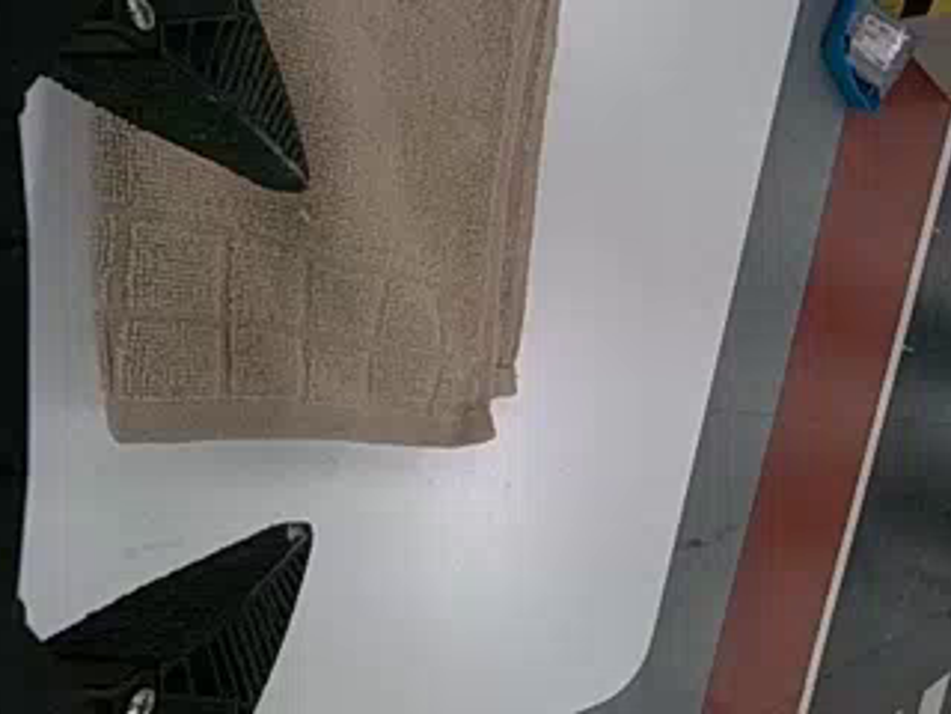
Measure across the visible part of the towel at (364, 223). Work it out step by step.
True span ≈ 16.7 cm
Endpoints: (96, 223), (530, 223)
Span in pixels = 530 − 96 = 434 px
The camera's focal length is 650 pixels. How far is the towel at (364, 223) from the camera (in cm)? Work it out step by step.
Distance from the camera = focal length × true span ÷ span in pixels = 650 × 16.7 ÷ 434 = 25.0 cm
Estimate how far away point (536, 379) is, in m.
0.350
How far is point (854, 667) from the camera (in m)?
3.227
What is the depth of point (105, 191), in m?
0.195
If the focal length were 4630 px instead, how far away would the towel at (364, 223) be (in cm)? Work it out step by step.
Distance from the camera = focal length × true span ÷ span in pixels = 4630 × 16.7 ÷ 434 = 178.2 cm
